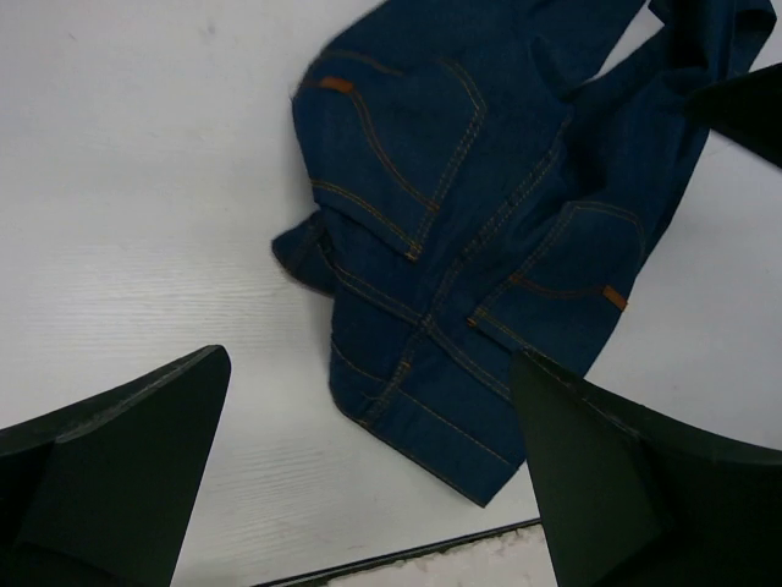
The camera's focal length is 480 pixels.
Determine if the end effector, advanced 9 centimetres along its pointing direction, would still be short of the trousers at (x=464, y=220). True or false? True.
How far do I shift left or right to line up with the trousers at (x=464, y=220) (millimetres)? right 66
